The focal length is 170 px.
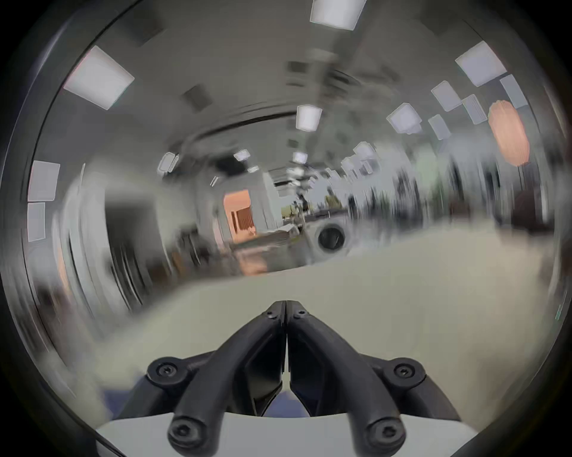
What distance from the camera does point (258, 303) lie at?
622 millimetres

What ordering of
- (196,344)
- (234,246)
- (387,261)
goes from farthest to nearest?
1. (234,246)
2. (387,261)
3. (196,344)

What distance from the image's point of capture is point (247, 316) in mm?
539

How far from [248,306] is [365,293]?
1.433ft

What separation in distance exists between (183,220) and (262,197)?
3315 millimetres

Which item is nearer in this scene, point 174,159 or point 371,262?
point 371,262

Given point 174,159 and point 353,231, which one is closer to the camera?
point 353,231

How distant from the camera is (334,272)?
72.7cm

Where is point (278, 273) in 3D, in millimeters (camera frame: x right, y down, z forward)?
(-48, 258, 940)

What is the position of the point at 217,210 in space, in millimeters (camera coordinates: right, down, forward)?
(-3010, -807, 6893)

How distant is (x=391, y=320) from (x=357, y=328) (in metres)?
0.084

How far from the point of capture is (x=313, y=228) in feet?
6.740

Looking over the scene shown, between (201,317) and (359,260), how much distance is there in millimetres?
771

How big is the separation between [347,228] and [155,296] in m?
4.109

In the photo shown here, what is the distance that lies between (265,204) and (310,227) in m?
5.167

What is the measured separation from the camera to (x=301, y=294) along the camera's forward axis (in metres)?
0.611

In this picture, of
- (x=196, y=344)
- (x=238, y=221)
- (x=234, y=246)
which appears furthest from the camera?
(x=238, y=221)

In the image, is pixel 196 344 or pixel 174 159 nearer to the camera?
pixel 196 344

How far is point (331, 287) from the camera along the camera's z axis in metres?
0.593

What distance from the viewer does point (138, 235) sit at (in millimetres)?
4226

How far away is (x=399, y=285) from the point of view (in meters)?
0.433

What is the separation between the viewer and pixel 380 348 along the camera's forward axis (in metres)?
0.247

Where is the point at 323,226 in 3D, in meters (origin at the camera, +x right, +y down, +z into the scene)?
(0.451, -0.024, 2.054)
